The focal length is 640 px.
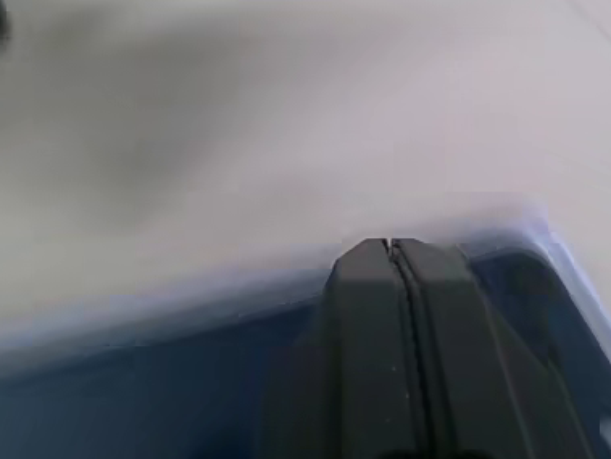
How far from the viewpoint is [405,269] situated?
0.08m

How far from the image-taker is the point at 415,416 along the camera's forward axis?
0.06 m

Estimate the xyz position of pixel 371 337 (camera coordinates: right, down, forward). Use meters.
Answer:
(0.007, 0.011, 0.067)

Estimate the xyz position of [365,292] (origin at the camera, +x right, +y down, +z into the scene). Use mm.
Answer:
(7, 7, 73)

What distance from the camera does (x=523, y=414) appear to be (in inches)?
2.38

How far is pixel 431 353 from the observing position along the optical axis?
0.215 ft

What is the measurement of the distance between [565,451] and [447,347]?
15 mm

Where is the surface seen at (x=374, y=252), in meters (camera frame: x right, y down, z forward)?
(0.009, 0.003, 0.086)

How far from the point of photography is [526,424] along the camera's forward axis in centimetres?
6.0

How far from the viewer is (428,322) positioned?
6.9cm

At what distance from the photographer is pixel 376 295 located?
73mm

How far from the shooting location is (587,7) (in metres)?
0.28

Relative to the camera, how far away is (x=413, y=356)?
6.6 centimetres
